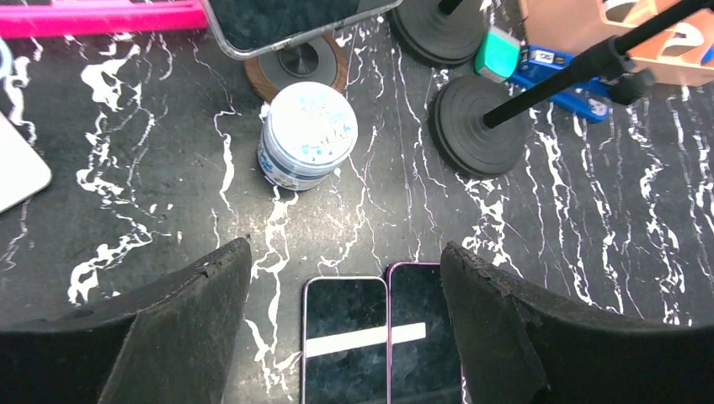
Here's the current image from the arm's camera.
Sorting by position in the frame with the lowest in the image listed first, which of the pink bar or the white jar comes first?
The white jar.
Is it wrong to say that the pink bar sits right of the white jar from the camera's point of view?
Yes.
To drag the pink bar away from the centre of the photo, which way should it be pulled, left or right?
Left.
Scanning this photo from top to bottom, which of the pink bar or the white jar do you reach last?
The white jar.
